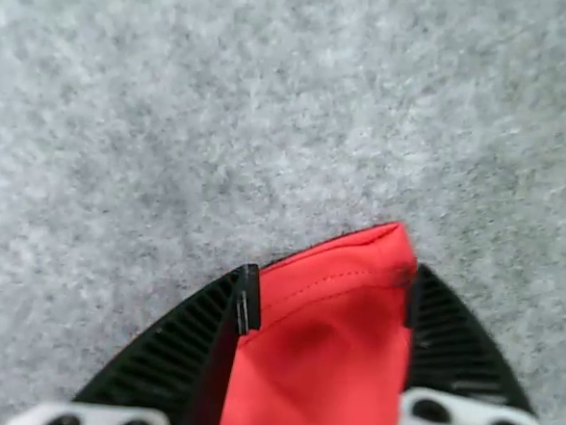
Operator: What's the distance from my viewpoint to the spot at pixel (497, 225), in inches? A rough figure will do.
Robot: The depth is 5 inches.
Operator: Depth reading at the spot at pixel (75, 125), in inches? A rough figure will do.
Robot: 4 inches.
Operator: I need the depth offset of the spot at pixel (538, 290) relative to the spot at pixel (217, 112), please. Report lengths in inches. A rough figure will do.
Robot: The gap is 1 inch.
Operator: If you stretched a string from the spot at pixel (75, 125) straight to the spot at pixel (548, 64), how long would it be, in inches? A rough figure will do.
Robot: Straight line: 5 inches.
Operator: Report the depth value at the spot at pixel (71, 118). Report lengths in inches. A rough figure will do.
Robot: Approximately 4 inches.
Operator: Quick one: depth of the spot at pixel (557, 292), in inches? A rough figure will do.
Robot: Roughly 5 inches from the viewpoint.
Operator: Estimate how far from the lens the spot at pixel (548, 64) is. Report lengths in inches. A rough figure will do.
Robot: Close to 4 inches.
